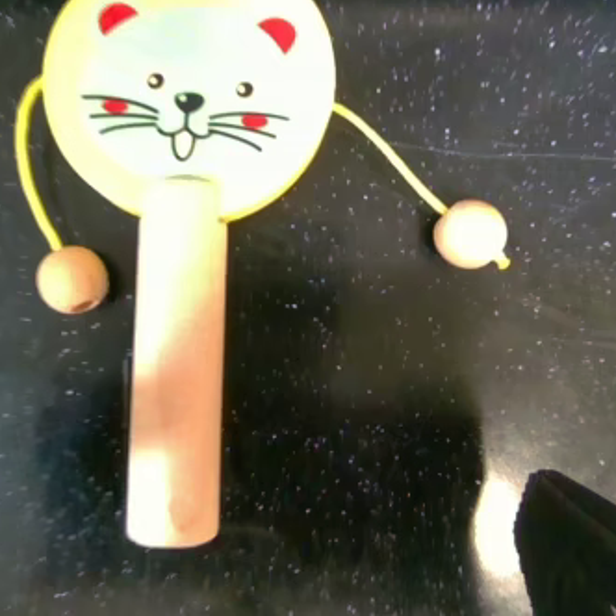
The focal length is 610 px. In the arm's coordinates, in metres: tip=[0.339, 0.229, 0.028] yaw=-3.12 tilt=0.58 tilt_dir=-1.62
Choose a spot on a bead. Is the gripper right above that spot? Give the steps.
Bead: pixel (73, 281)
Where the gripper would land: (260, 435)
Gap right in the image ~ -0.033 m
Gap up in the image ~ 0.031 m
Image right, in the arm's axes = (cos(yaw), sin(yaw)) = (cos(-3.12), sin(-3.12)) = (-1.000, -0.022)
Image up, in the arm's axes = (-sin(yaw), cos(yaw)) = (0.022, -1.000)
Move = gap right * image right + gap up * image up = -0.033 * (-1.000, -0.022) + 0.031 * (0.022, -1.000) = (0.034, -0.030) m
Goal = tip + move = (0.339, 0.229) + (0.034, -0.030) = (0.373, 0.199) m
Distance to move = sqrt(0.034**2 + (-0.030)**2) = 0.045 m
Lined up (within 0.02 m)? 0.045 >= 0.02, so no
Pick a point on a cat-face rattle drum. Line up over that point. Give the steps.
Cat-face rattle drum: pixel (180, 227)
Where the gripper would land: (260, 435)
Gap right in the image ~ -0.014 m
Gap up in the image ~ 0.040 m
Image right, in the arm's axes = (cos(yaw), sin(yaw)) = (cos(-3.12), sin(-3.12)) = (-1.000, -0.022)
Image up, in the arm's axes = (-sin(yaw), cos(yaw)) = (0.022, -1.000)
Move = gap right * image right + gap up * image up = -0.014 * (-1.000, -0.022) + 0.040 * (0.022, -1.000) = (0.015, -0.040) m
Goal = tip + move = (0.339, 0.229) + (0.015, -0.040) = (0.354, 0.189) m
Distance to move = sqrt(0.015**2 + (-0.040)**2) = 0.043 m
Lined up before moving (within 0.02 m)? 0.043 >= 0.02, so no
